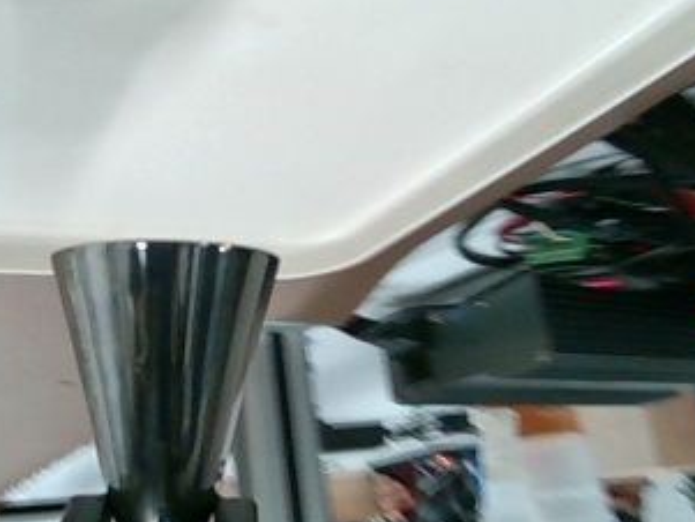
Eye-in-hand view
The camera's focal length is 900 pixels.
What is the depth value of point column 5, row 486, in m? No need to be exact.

1.15

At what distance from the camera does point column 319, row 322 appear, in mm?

486

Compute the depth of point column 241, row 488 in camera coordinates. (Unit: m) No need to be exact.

0.50

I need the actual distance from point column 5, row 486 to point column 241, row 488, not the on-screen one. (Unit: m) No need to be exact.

0.79

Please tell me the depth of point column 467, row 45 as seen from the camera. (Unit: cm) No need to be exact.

25

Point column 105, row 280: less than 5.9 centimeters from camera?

nope

